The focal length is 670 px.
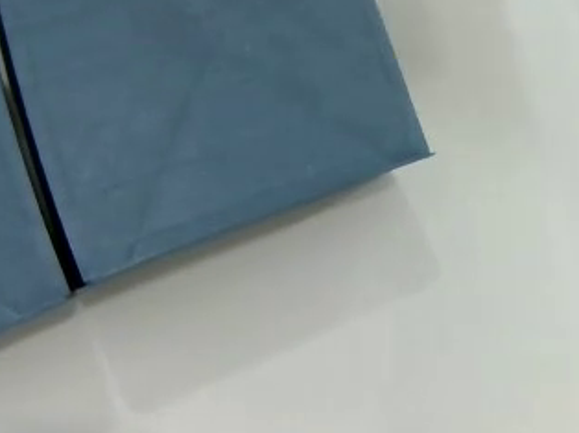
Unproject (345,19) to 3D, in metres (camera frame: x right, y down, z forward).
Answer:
(0.031, -0.118, 0.387)

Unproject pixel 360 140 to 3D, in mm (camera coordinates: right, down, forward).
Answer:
(40, -44, 381)

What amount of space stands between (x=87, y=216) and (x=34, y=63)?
0.09 metres

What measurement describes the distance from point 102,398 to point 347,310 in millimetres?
159

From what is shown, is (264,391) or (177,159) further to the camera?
(264,391)

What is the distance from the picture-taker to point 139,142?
34.2cm

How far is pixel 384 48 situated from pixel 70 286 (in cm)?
22.5

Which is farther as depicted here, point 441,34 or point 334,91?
point 441,34

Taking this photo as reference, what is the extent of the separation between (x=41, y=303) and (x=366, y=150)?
7.69 inches

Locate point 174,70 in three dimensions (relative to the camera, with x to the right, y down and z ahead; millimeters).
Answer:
(-63, -78, 352)

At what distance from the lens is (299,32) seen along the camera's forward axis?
377mm

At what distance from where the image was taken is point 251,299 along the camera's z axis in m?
0.40

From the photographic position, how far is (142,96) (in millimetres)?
345

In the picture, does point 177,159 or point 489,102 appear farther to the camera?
point 489,102

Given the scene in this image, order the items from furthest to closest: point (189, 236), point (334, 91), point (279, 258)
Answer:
1. point (279, 258)
2. point (334, 91)
3. point (189, 236)

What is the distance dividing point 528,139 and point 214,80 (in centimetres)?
26.2

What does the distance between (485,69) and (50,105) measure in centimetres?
33.5

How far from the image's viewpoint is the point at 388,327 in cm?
41.4

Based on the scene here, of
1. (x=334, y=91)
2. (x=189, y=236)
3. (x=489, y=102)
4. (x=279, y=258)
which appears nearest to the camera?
(x=189, y=236)

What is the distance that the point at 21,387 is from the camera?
0.35m

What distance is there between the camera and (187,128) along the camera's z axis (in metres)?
0.35

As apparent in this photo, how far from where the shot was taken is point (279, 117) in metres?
0.37

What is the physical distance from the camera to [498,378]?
41.8 cm
